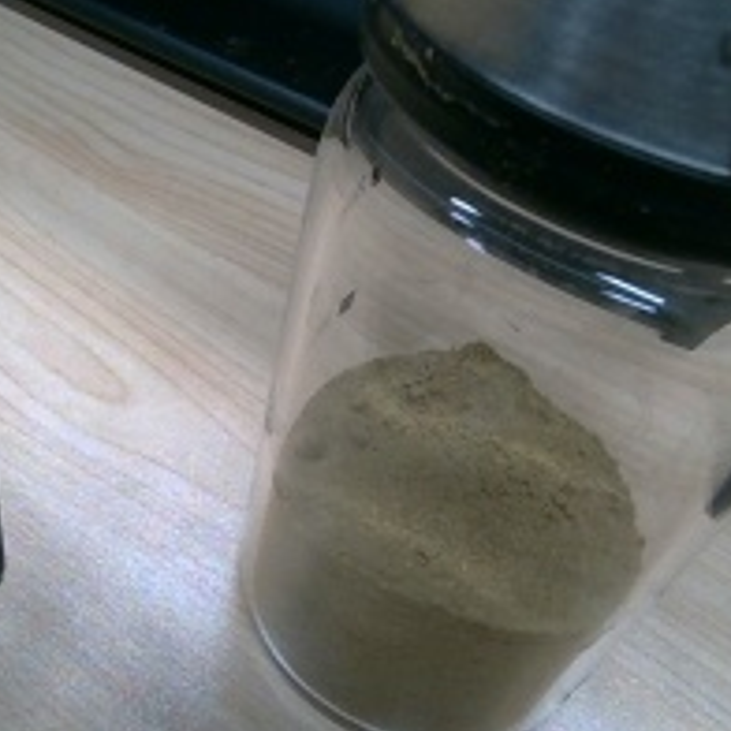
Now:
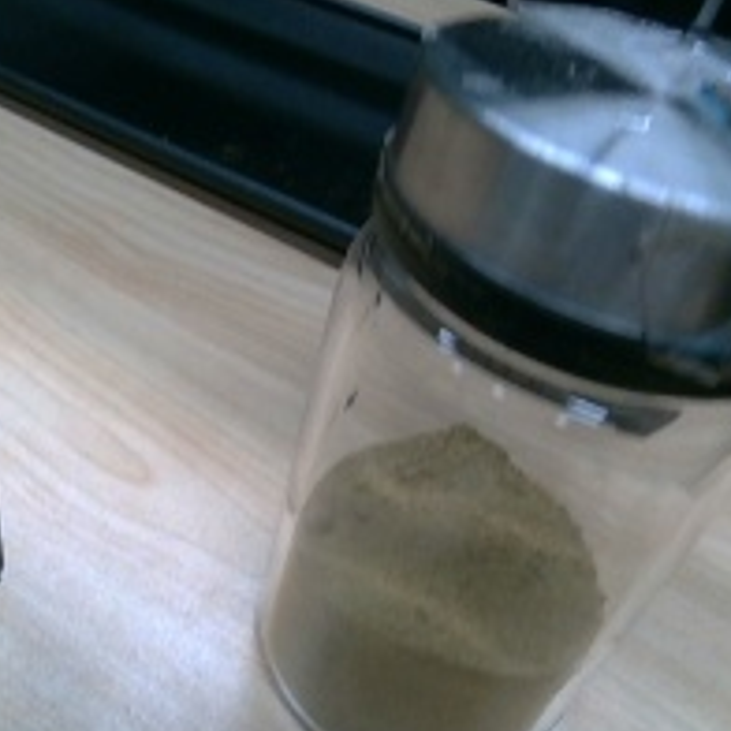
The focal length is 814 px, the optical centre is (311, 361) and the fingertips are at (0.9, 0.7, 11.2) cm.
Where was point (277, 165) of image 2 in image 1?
[286, 59]
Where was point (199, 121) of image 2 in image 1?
[201, 11]
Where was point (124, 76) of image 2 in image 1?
out of view
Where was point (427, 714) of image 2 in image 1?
[426, 671]
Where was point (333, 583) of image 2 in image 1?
[320, 518]
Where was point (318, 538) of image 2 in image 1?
[305, 465]
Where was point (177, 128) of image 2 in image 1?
[175, 18]
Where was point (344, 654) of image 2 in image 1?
[330, 600]
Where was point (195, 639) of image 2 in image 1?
[168, 578]
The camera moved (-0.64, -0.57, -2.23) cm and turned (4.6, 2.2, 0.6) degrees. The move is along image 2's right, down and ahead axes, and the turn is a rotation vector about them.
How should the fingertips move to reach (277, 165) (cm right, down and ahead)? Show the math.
Match in image 1: (286, 59)
Lens distortion: small
Corrected for the turn = (286, 59) rotated by (-4.6, -2.2, -0.6) degrees = (253, 131)
Disparity in y = 131 - 165 = -34 px
Pixels from centre = 131 - 361 = -230 px
Depth = (focal length * move down - pixels from centre * move ahead) / disparity = (814 * (-0.57) - (-230) * (-2.23)) / (-34) = (-463.98 - 512.9) / (-34) = -976.88 / (-34) = 28.7 cm
Right of the camera = (x - centre x) * depth / focal length = (277 - 311) * 28.7 / 814 = -1.2 cm
Down from the camera = (y - centre y) * depth / focal length = (165 - 361) * 28.7 / 814 = -6.9 cm
Offset = (right, down, depth) - fingertips = (-1.2, -6.9, 28.7) - (0.9, 0.7, 11.2) = (-2.1, -7.6, 17.5) cm
Would closing now pinch that exact spot? no
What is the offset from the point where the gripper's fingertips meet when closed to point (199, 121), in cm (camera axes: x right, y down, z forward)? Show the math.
Match in image 1: (201, 11)
Lens distortion: small
Corrected for the turn = (201, 11) rotated by (-4.6, -2.2, -0.6) degrees = (170, 85)
Disparity in y = 85 - 121 = -36 px
Pixels from centre = 85 - 361 = -276 px
Depth = (focal length * move down - pixels from centre * move ahead) / disparity = (814 * (-0.57) - (-276) * (-2.23)) / (-36) = (-463.98 - 615.48) / (-36) = -1079.46 / (-36) = 30.0 cm
Right of the camera = (x - centre x) * depth / focal length = (199 - 311) * 30.0 / 814 = -4.1 cm
Down from the camera = (y - centre y) * depth / focal length = (121 - 361) * 30.0 / 814 = -8.8 cm
Offset = (right, down, depth) - fingertips = (-4.1, -8.8, 30.0) - (0.9, 0.7, 11.2) = (-5.0, -9.5, 18.8) cm
Would closing now pinch that exact spot? no
